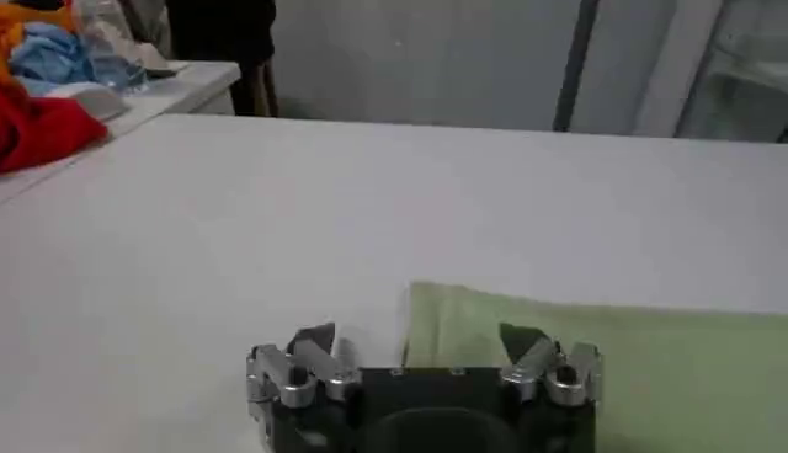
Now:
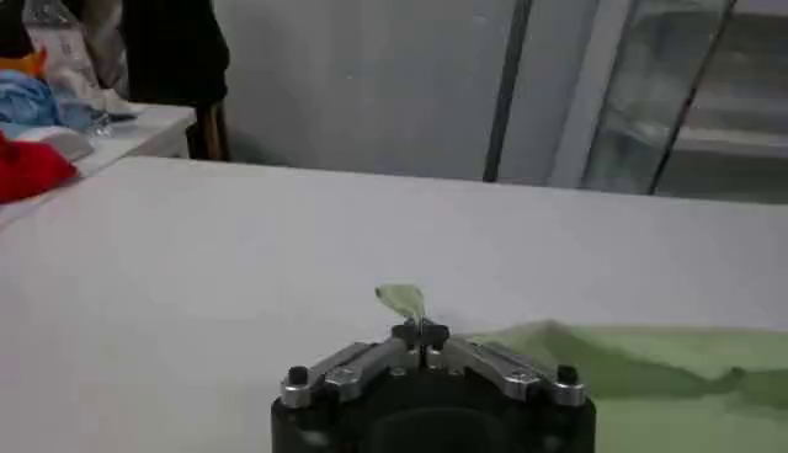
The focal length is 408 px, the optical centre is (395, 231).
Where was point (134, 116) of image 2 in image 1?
[174, 72]
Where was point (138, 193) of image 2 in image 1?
[170, 154]
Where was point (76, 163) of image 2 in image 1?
[108, 122]
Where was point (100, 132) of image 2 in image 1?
[137, 90]
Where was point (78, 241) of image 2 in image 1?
[96, 212]
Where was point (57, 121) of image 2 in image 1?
[91, 78]
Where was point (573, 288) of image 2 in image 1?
[748, 276]
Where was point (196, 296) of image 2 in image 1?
[229, 282]
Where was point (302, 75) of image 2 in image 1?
[352, 30]
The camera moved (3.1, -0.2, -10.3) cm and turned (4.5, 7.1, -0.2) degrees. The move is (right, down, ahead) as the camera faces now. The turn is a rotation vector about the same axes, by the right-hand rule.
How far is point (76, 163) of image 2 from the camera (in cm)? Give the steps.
Match in image 1: (108, 122)
Lens distortion: small
Without the rotation = (108, 122) rotated by (-4.5, -7.1, 0.2) degrees = (32, 145)
Disparity in x = 32 - 76 = -44 px
Pixels from centre = 32 - 395 = -363 px
Depth = (focal length * move right - pixels from centre * move ahead) / disparity = (408 * 3.1 - (-363) * (-10.3)) / (-44) = (1264.8 - 3738.9) / (-44) = -2474.1 / (-44) = 56.2 cm
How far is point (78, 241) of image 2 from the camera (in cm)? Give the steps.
Match in image 1: (96, 212)
Lens distortion: small
Without the rotation = (96, 212) rotated by (-4.5, -7.1, 0.2) degrees = (10, 243)
Disparity in x = 10 - 78 = -68 px
Pixels from centre = 10 - 395 = -385 px
Depth = (focal length * move right - pixels from centre * move ahead) / disparity = (408 * 3.1 - (-385) * (-10.3)) / (-68) = (1264.8 - 3965.5) / (-68) = -2700.7 / (-68) = 39.7 cm
